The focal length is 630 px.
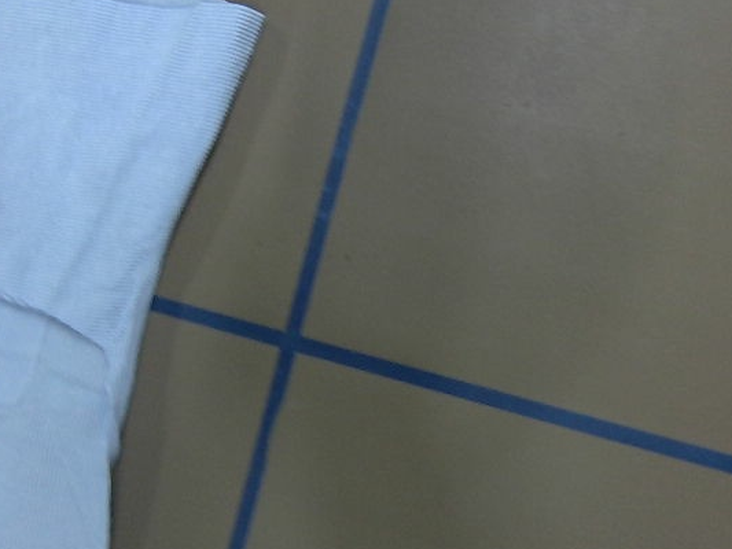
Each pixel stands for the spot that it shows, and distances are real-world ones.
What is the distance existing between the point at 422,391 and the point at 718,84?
0.243 meters

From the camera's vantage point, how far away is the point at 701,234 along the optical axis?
36.0cm

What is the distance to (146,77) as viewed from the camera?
1.297ft

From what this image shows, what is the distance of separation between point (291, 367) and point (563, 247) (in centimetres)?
17.3

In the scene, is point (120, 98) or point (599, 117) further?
point (120, 98)

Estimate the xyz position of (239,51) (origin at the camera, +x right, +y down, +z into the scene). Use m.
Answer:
(-0.076, -0.134, 0.385)

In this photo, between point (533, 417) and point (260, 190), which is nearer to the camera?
point (533, 417)

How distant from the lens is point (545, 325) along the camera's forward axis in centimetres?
36.4

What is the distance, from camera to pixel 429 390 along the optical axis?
0.368 meters

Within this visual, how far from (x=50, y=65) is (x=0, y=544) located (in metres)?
0.302

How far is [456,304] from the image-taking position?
37.0 cm

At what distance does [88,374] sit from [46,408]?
0.114 ft

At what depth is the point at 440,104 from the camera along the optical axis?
380mm

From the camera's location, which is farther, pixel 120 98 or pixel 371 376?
pixel 120 98

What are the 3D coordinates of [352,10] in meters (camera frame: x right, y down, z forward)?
(-0.008, -0.161, 0.392)

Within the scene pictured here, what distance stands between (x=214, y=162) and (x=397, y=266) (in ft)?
0.429

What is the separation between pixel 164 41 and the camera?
15.59 inches

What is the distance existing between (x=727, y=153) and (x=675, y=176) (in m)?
0.031

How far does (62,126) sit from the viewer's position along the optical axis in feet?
1.321

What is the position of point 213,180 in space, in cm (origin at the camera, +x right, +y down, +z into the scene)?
(-9.4, -5.8, 39.3)

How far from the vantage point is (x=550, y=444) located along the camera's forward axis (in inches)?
14.12
